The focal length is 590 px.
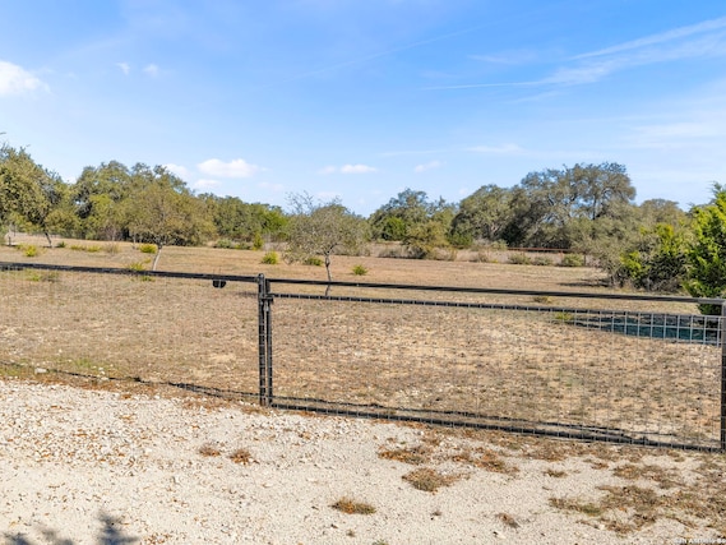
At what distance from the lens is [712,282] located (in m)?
11.9

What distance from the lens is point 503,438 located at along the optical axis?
5.02 meters

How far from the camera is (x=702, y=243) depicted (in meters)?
12.4

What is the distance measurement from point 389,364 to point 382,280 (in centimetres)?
1756

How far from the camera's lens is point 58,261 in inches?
1120

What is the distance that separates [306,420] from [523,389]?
282 centimetres

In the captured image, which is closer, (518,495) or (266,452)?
(518,495)

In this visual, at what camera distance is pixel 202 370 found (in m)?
7.54

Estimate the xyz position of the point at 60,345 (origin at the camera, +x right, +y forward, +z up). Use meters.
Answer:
(-4.40, 8.74, -1.06)

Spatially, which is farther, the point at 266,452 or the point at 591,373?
the point at 591,373

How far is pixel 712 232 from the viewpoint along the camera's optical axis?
12343 millimetres

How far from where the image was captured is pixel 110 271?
6716mm

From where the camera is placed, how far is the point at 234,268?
29.2m

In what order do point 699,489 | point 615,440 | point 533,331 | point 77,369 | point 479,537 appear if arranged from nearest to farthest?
1. point 479,537
2. point 699,489
3. point 615,440
4. point 77,369
5. point 533,331

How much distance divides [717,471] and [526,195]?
6163cm

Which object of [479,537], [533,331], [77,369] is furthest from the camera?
[533,331]

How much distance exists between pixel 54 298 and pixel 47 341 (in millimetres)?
5381

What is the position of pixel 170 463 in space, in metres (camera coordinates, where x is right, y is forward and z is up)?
(-1.40, 4.34, -1.39)

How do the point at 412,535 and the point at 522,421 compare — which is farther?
the point at 522,421

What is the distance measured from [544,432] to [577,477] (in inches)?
39.9

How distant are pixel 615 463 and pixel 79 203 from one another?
6389cm

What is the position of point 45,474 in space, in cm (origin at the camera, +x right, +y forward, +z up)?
(-216, 408, -137)

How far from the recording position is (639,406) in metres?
6.23
